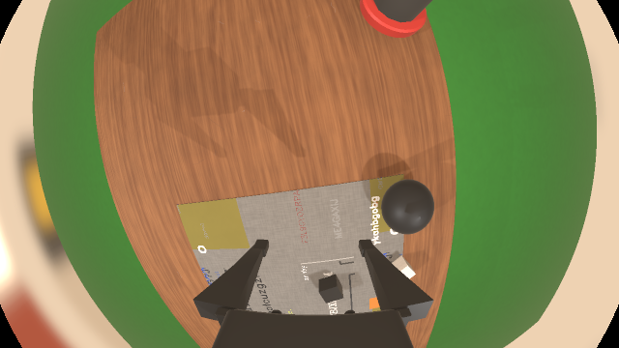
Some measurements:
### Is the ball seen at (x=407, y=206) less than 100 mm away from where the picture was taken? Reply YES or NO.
NO.

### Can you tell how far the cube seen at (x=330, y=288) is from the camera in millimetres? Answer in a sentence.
Looking through the camera, the cube seen at (x=330, y=288) is about 268 mm away.

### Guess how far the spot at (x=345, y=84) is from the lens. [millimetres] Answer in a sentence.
Along the camera's viewing axis, the spot at (x=345, y=84) is 235 mm out.

